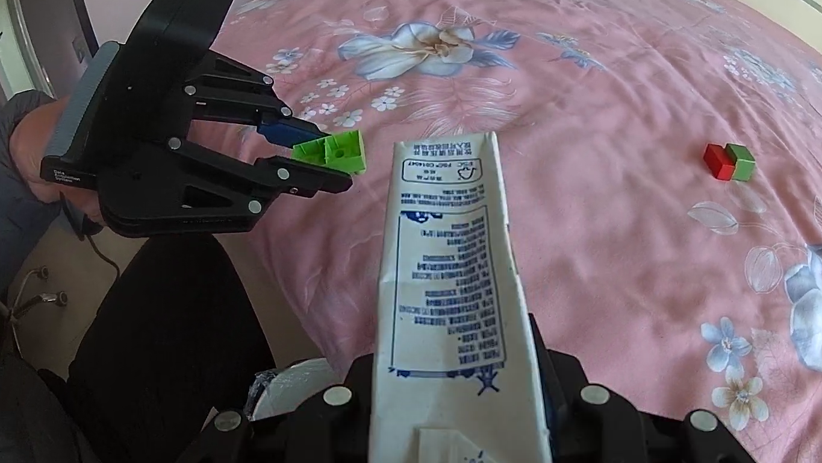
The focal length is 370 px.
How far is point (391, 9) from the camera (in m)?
0.561
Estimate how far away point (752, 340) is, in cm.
19.9
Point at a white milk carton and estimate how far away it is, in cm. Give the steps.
Pixel: (454, 313)
Edges: (375, 337), (528, 319)
Size in pixels = sqrt((528 - 375)^2 + (337 - 319)^2) = 154 px
Actual size ≈ 3.6 cm
Depth = focal length * actual size / size in pixels = 370 * 3.6 / 154 = 8.6 cm
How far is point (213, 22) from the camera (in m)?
0.081
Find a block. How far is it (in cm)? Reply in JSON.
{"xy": [332, 151], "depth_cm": 20.7}
